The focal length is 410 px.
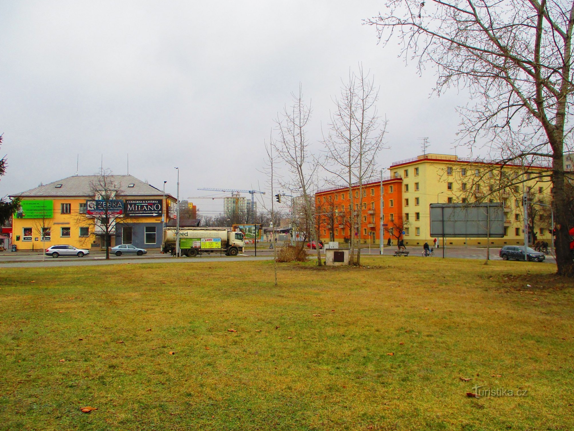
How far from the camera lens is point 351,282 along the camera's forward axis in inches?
603

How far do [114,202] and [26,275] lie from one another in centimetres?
2970

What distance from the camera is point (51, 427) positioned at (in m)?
3.68

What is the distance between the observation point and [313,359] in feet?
19.0

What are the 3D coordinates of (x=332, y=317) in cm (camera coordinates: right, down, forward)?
(96, 216, 878)

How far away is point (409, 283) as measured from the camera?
15.0 meters

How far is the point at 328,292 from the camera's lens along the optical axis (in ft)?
42.2

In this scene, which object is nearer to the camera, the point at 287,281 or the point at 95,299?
the point at 95,299

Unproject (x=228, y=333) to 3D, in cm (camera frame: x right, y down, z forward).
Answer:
(-103, 210, 730)

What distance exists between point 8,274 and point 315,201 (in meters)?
26.9

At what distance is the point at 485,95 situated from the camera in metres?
12.3

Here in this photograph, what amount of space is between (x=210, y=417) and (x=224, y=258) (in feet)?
111

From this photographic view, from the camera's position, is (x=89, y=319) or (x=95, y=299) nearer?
(x=89, y=319)

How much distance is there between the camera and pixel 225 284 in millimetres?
15072

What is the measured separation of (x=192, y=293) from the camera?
1250 cm

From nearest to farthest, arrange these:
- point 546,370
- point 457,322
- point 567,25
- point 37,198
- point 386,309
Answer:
point 546,370, point 457,322, point 386,309, point 567,25, point 37,198

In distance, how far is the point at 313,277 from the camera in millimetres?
17541

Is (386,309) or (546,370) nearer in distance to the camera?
(546,370)

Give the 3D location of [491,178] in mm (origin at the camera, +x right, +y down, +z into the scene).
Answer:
(6906, -1258, 14023)

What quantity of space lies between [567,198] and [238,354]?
1360 centimetres

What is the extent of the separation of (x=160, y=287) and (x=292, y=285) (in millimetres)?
4633

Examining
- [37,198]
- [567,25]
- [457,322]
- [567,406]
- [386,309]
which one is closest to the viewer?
[567,406]

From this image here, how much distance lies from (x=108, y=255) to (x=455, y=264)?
29.6m
